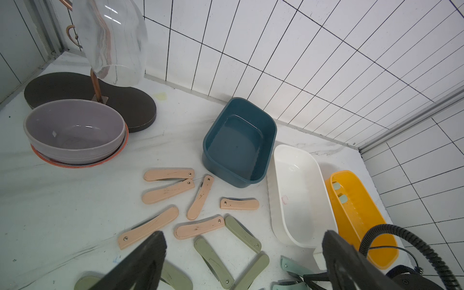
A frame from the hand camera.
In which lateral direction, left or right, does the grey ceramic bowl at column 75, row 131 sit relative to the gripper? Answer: The grey ceramic bowl at column 75, row 131? left.
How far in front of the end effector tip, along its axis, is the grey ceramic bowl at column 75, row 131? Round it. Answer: It's 20 cm.
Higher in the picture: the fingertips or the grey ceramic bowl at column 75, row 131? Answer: The grey ceramic bowl at column 75, row 131 is higher in the picture.
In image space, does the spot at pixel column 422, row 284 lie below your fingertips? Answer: Yes.
